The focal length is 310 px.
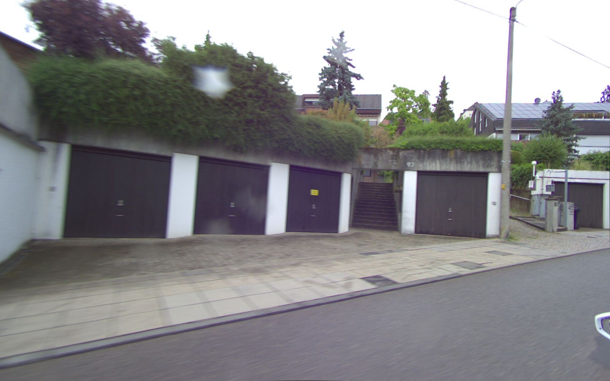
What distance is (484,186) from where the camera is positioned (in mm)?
11468

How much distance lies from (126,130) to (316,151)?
19.8 feet

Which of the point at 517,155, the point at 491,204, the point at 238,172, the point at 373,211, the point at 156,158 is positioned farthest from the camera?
the point at 517,155

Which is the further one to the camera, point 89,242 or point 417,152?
point 417,152

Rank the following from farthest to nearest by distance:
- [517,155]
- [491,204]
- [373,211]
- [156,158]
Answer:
1. [517,155]
2. [373,211]
3. [491,204]
4. [156,158]

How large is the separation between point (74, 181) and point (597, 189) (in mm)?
22971

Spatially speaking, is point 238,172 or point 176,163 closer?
point 176,163

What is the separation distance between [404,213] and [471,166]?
2.91 m

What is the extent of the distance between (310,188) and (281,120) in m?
2.81

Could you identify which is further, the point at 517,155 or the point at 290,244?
the point at 517,155

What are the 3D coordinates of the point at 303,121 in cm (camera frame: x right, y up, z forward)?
(-14, 243, 1112)

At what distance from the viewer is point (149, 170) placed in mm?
9124

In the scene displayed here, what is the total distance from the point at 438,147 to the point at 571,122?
2662 centimetres

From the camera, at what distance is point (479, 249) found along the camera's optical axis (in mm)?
8329

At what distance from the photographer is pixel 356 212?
1497 centimetres

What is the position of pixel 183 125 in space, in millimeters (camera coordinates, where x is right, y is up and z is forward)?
(-3578, 1865, 9031)

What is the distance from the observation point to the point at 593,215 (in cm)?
1641

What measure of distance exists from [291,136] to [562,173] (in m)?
12.6

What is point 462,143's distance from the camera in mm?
11604

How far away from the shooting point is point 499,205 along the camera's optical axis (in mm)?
10899

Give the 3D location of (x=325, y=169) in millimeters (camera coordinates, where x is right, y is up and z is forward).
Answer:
(697, 866, 12265)

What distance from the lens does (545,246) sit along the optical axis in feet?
29.8

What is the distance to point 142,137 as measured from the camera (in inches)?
350
